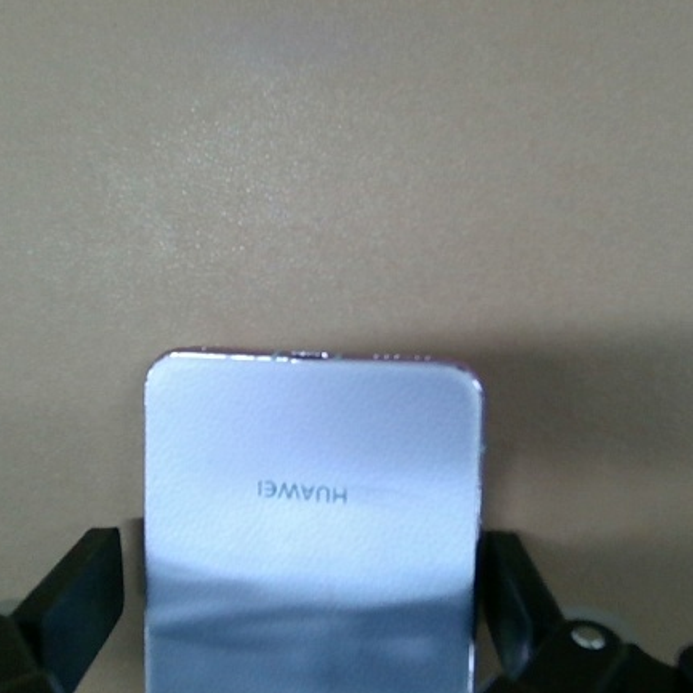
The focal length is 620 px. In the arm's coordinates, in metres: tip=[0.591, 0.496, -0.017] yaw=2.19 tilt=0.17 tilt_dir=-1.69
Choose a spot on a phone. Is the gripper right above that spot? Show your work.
Phone: pixel (312, 488)
Going straight down, the gripper lands at: (310, 548)
Error right in the image ≈ 0.006 m
Error up in the image ≈ 0.024 m
Image right, in the arm's axes = (cos(yaw), sin(yaw)) = (cos(2.19), sin(2.19)) = (-0.580, 0.814)
Image up, in the arm's axes = (-sin(yaw), cos(yaw)) = (-0.814, -0.580)
Move = error right × image right + error up × image up = 0.006 × (-0.580, 0.814) + 0.024 × (-0.814, -0.580) = (-0.023, -0.009) m
New position = tip + move = (0.591, 0.496) + (-0.023, -0.009) = (0.568, 0.487) m
Length of the move = √((-0.023)² + (-0.009)²) = 0.025 m
Lined up (within 0.02 m)? 0.025 ≥ 0.02, so no
